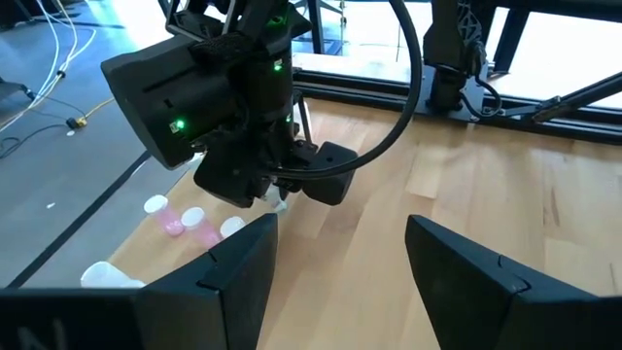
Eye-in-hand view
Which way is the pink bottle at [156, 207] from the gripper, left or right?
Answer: Should be left.
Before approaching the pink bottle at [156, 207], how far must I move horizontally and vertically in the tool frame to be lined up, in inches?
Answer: Shift 8.0 in to the left and 4.3 in down.
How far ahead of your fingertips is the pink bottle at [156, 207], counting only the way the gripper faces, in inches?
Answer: About 9.8 in, forward only.
